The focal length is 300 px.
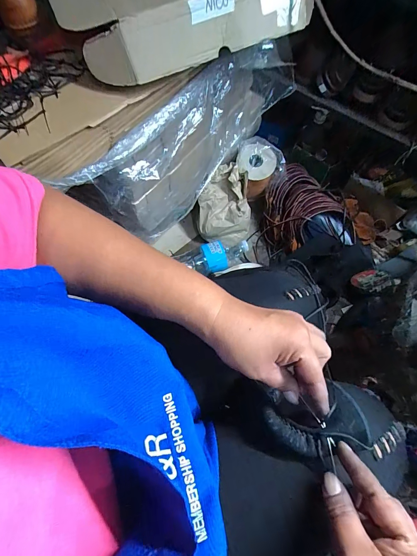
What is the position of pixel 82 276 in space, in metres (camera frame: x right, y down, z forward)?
(-0.107, -0.001, 0.250)

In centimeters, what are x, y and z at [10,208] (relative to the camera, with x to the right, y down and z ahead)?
(-15.1, -5.3, 22.6)

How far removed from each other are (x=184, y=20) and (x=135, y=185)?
226mm

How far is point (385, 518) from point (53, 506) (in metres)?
0.226

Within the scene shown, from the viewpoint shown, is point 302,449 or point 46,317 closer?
point 46,317

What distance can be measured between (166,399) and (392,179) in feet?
2.780

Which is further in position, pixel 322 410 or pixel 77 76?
pixel 77 76

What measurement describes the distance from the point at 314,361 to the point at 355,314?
536 millimetres

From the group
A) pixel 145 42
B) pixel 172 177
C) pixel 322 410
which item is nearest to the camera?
pixel 322 410

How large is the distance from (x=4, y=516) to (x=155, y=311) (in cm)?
16.5

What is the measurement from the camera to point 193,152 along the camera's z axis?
0.599 m

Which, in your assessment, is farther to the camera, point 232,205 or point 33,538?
point 232,205

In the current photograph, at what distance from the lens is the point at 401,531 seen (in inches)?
8.14

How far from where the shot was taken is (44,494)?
13.5 cm

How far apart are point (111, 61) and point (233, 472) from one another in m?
0.506

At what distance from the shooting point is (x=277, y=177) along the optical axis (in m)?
0.795

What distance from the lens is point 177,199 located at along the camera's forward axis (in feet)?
2.100

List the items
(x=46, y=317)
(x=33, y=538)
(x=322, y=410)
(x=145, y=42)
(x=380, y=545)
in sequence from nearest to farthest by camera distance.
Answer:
(x=33, y=538) → (x=46, y=317) → (x=380, y=545) → (x=322, y=410) → (x=145, y=42)

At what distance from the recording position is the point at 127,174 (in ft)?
1.519

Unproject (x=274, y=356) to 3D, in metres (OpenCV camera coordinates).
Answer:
(0.056, 0.067, 0.252)

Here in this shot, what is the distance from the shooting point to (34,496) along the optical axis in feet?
0.431

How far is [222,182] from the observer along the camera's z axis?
0.764 m

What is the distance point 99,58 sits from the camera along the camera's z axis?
1.299 ft
